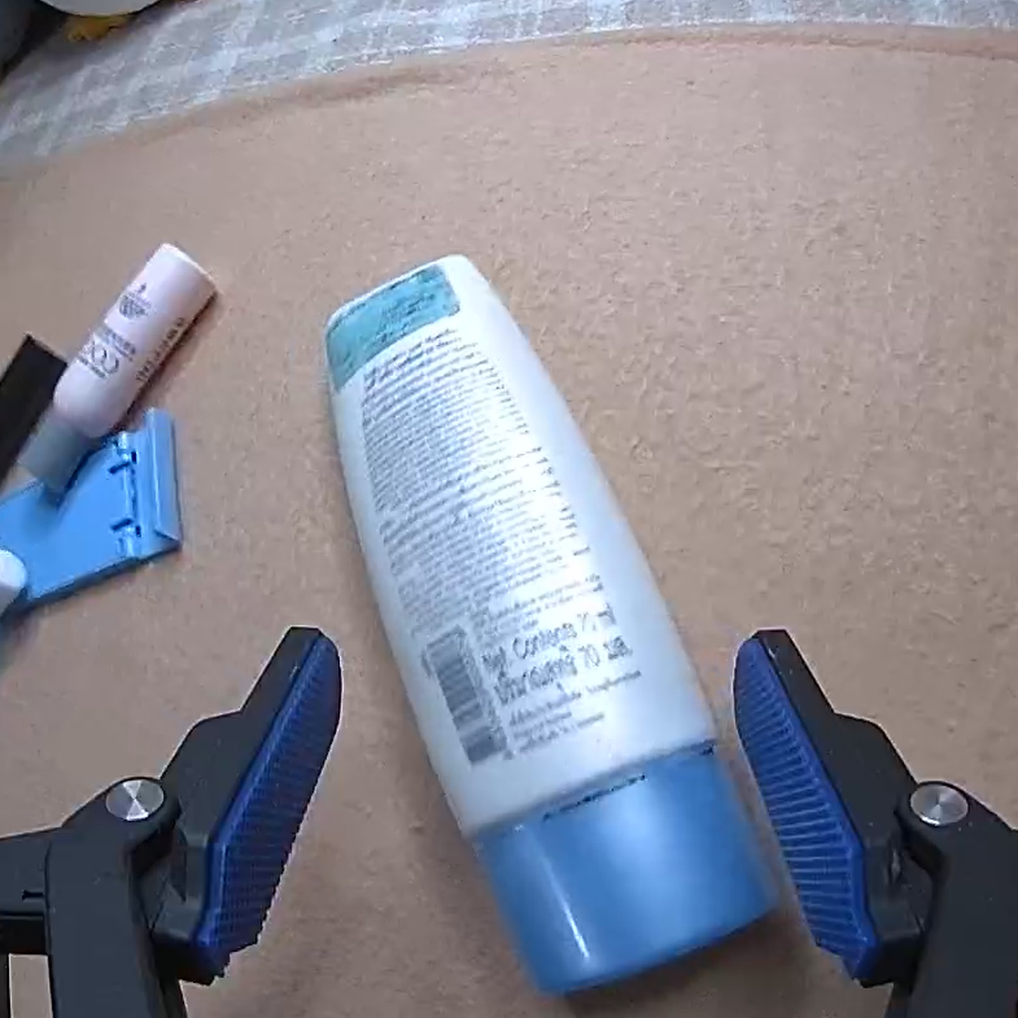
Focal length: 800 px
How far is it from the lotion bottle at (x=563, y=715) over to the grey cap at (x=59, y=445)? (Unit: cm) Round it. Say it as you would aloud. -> fifteen centimetres
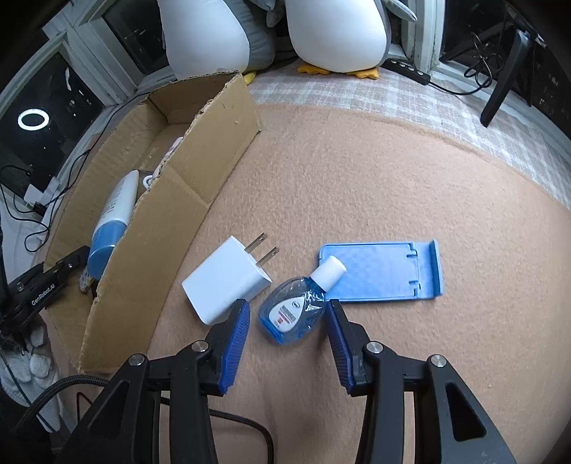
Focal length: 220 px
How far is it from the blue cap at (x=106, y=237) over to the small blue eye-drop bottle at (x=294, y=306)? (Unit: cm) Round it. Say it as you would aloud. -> fourteen centimetres
